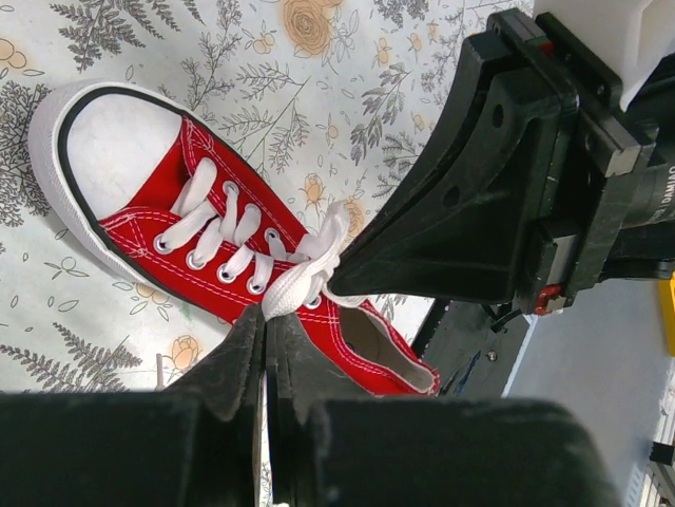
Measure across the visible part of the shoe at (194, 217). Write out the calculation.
Physical size ~ 23.1 cm
Edges: (32, 118), (409, 349)
Apparent size = sqrt((409 - 32)**2 + (349 - 118)**2) = 442 px
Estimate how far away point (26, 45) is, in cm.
21.8
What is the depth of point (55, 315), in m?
0.221
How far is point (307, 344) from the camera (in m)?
0.103
